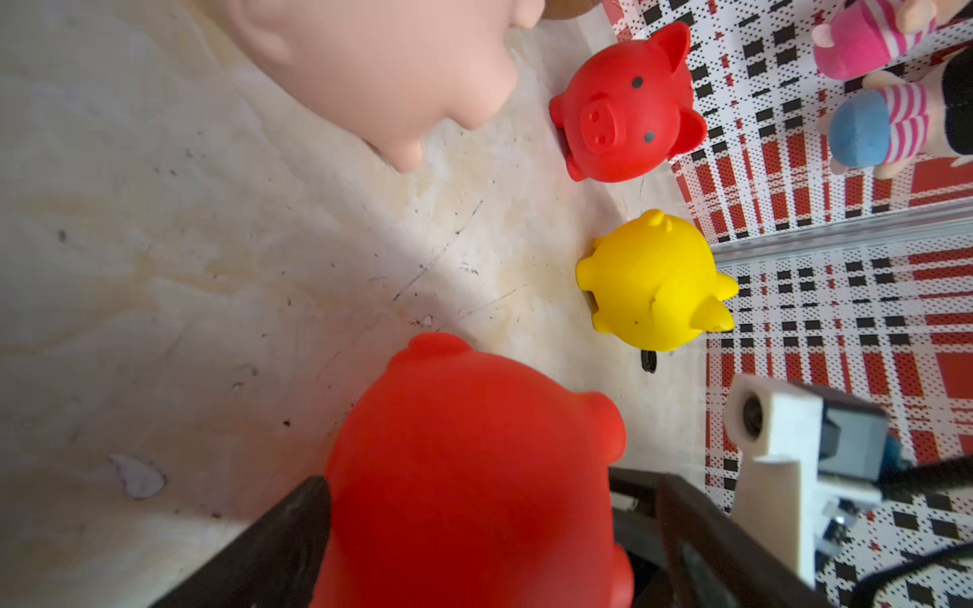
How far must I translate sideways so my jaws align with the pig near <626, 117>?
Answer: Right: 101 millimetres
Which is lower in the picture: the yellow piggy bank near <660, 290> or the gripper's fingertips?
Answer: The gripper's fingertips
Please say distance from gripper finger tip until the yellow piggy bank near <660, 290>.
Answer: 229 millimetres
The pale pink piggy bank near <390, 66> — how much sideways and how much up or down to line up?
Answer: Left: 31 millimetres; up: 101 millimetres
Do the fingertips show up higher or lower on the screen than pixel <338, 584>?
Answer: Higher
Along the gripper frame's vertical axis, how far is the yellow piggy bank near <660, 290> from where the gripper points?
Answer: Down: 27 millimetres
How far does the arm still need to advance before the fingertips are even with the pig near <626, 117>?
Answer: 224 millimetres
